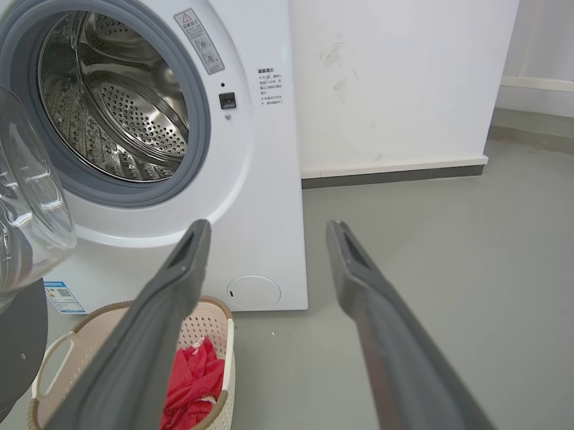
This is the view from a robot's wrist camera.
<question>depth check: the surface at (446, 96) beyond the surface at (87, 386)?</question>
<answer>Yes</answer>
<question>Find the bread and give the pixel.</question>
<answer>I don't see the bread anywhere in the frame.</answer>
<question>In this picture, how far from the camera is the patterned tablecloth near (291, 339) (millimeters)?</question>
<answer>The camera can't see the patterned tablecloth from here.</answer>
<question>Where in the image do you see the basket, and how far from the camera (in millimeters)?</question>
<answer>(55, 359), 463 mm</answer>
